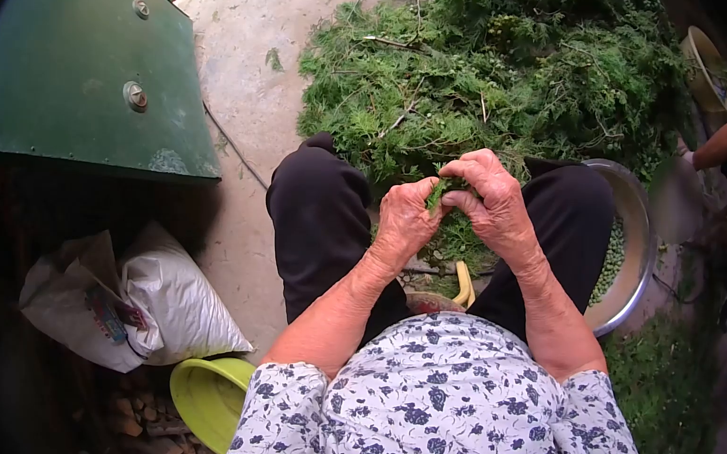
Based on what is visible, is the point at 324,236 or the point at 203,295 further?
the point at 203,295

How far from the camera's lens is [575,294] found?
276mm

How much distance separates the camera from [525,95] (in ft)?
2.083

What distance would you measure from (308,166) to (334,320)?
174 millimetres

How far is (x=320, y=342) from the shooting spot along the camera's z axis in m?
0.297

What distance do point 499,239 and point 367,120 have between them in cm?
44.6

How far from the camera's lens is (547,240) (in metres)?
0.308

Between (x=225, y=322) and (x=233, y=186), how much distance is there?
1.384 ft

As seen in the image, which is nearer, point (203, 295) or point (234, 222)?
point (203, 295)

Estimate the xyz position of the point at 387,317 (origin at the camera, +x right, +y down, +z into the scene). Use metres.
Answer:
(0.030, 0.118, 0.365)

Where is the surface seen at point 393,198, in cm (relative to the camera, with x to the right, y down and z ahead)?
(3.3, -3.1, 31.6)

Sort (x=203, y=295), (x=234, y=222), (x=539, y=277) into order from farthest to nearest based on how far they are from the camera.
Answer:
(x=234, y=222), (x=203, y=295), (x=539, y=277)

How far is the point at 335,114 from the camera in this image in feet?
2.208

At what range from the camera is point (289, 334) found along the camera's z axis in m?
0.306

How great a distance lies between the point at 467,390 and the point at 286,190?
0.913 feet

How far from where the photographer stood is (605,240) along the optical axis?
27.6cm

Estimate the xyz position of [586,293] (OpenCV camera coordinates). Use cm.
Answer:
(28.7, 9.2, 28.9)

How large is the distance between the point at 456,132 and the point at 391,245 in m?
0.423

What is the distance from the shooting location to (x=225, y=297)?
0.862 meters

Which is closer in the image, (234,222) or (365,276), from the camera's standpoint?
(365,276)

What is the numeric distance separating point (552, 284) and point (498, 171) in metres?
0.139

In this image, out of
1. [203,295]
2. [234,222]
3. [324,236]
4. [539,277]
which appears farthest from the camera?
[234,222]

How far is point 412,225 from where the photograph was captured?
30.1cm
